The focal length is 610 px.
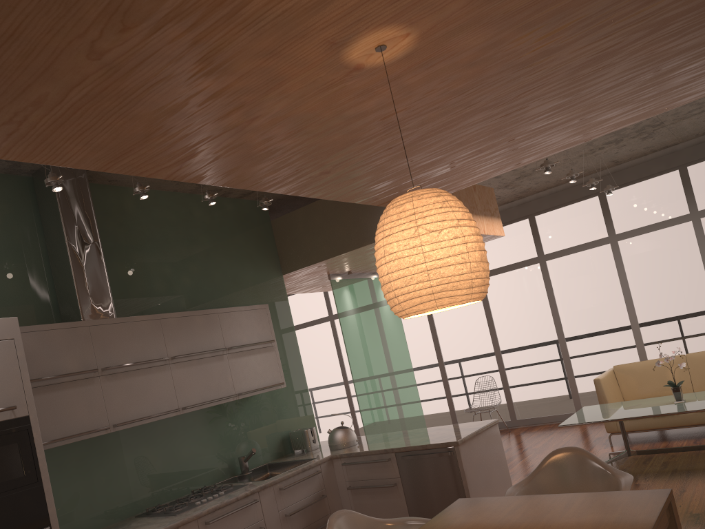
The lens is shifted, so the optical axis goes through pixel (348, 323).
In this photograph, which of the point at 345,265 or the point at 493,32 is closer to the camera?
the point at 493,32

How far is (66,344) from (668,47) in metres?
3.75

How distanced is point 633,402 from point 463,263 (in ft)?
16.3

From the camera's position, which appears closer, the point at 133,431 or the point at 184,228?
the point at 133,431

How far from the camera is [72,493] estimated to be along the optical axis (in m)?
4.04

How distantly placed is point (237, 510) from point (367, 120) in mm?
2684

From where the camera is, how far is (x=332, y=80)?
2510mm

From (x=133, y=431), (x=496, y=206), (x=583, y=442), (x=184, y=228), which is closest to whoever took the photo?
(x=133, y=431)

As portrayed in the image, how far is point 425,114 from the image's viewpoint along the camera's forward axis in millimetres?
3128

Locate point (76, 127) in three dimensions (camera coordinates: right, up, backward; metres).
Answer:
(-1.08, 0.78, -2.41)

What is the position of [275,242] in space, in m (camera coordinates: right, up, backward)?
(-0.74, 0.82, -6.20)

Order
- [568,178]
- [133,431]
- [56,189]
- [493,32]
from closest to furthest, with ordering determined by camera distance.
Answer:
1. [493,32]
2. [56,189]
3. [133,431]
4. [568,178]

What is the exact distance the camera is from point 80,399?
3.82 meters

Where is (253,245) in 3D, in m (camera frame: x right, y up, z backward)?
(-0.93, 0.76, -5.92)

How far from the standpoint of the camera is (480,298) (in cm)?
218

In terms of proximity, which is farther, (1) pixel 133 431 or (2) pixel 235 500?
(1) pixel 133 431

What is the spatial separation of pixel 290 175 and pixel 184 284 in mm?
1946

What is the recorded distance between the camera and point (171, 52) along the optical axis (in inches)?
80.0

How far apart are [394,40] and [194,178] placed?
4.76 ft

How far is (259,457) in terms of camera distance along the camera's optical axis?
5.41m

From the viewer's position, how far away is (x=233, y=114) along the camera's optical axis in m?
2.62

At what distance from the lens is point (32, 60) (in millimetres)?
1908

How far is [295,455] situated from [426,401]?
17.0 feet
